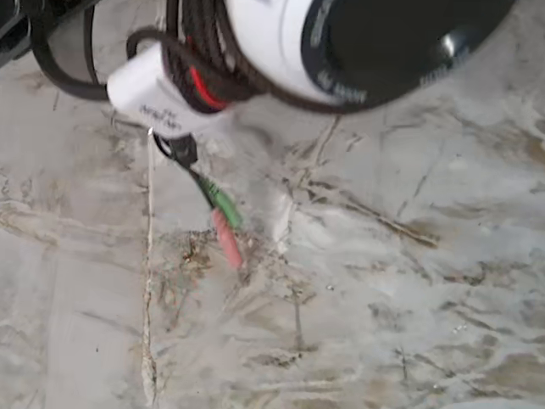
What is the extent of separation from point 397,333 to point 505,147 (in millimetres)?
101

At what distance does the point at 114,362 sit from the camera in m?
0.344

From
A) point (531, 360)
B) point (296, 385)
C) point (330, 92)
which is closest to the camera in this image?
point (330, 92)

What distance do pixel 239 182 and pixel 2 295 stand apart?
20.2cm

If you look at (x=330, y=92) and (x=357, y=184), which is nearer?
(x=330, y=92)

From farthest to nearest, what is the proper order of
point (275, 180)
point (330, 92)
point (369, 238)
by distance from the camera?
point (275, 180)
point (369, 238)
point (330, 92)

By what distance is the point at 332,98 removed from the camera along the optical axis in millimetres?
201

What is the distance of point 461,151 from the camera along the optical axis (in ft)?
1.069

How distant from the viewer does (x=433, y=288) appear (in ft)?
0.989

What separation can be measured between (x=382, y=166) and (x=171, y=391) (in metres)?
0.168

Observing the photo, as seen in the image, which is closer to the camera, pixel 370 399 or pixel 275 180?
pixel 370 399

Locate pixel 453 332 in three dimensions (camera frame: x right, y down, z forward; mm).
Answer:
(81, 58, 289)

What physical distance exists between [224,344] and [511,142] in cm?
17.3

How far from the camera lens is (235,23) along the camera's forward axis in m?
0.191

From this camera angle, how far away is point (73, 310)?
14.66 inches

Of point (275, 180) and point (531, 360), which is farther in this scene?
point (275, 180)

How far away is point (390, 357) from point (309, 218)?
0.086m

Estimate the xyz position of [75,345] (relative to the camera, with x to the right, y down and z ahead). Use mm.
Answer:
(-133, 89, 359)

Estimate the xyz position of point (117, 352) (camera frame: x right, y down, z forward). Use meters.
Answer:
(-0.100, 0.089, 0.346)

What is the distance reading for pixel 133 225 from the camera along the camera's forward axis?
382 millimetres

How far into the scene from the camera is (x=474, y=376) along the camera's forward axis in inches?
10.98

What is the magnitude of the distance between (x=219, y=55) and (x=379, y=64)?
54 mm

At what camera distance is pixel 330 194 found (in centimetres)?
34.1
